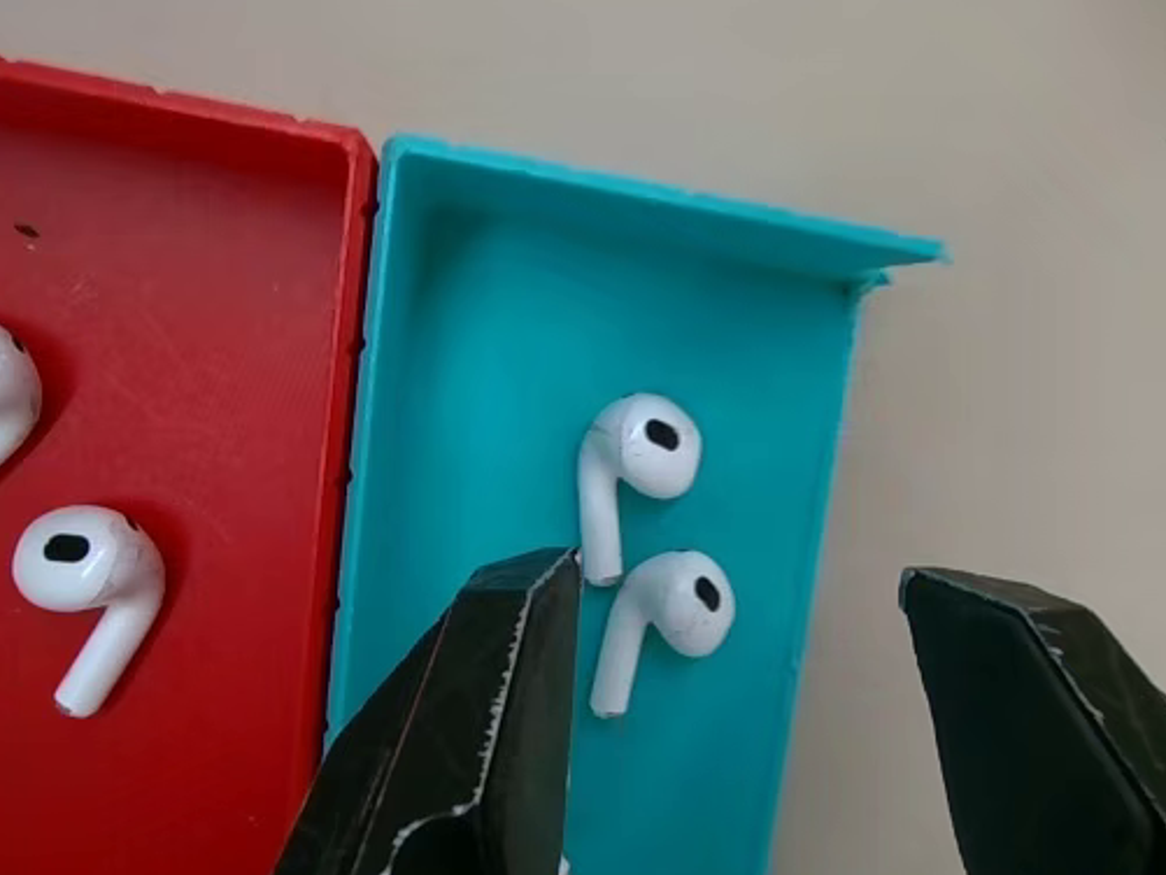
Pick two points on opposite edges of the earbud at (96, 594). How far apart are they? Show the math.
Real span ≈ 2.5 cm
Opposite edges: (67, 508), (123, 674)
Span in pixels = sqrt((123 - 67)^2 + (674 - 508)^2) = 175 px
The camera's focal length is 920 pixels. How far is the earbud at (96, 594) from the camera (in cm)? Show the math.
Depth = focal length * real span / span in pixels = 920 * 2.5 / 175 = 13.1 cm
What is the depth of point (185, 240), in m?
0.130
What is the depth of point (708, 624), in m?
0.144
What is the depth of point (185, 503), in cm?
13.5
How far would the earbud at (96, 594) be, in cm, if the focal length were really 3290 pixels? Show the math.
Depth = focal length * real span / span in pixels = 3290 * 2.5 / 175 = 47.0 cm
